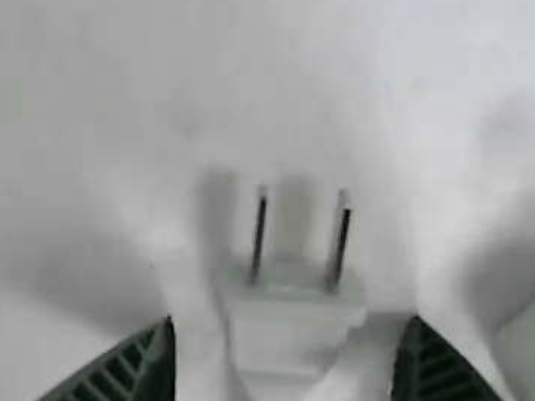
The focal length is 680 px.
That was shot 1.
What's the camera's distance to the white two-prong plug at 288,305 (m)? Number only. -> 0.120
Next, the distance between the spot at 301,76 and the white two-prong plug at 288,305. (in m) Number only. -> 0.039
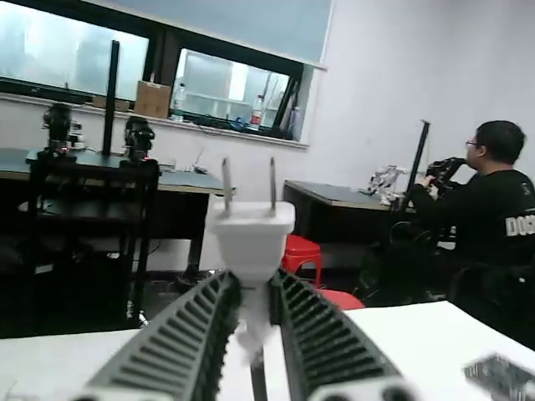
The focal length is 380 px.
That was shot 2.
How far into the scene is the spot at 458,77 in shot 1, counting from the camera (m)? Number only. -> 0.116
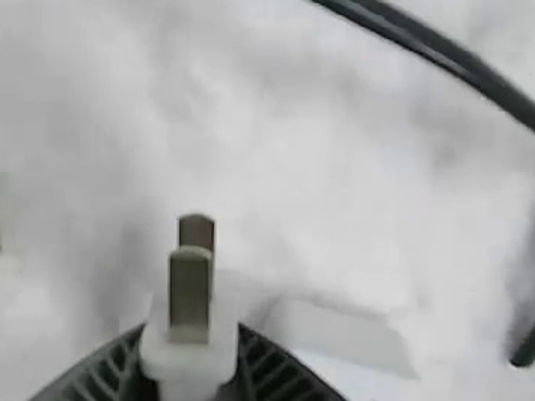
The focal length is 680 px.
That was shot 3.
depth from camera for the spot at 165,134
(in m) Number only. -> 0.128
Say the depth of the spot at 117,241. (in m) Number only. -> 0.136
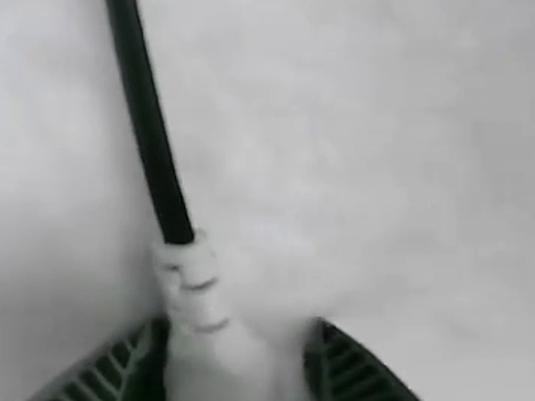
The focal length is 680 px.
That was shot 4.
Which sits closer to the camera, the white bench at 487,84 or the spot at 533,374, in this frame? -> white bench at 487,84
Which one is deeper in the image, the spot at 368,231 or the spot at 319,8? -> spot at 368,231
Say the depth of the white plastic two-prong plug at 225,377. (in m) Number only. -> 0.120
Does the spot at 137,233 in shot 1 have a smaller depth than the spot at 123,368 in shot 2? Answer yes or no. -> no
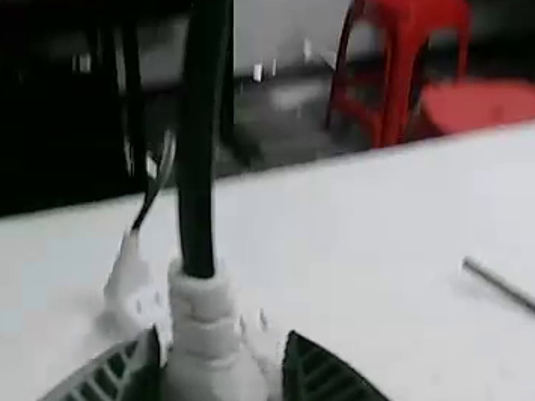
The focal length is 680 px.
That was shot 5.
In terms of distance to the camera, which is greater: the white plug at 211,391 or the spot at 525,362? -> spot at 525,362
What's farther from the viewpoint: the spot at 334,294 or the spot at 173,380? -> spot at 334,294
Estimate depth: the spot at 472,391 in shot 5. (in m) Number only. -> 0.348
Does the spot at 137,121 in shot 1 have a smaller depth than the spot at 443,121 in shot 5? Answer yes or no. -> yes
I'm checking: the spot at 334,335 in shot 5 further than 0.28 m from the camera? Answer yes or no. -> yes
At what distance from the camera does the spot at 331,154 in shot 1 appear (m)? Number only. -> 0.120
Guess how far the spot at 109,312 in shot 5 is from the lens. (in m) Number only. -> 0.386
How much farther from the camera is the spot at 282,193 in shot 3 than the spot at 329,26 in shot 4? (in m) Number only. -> 0.038
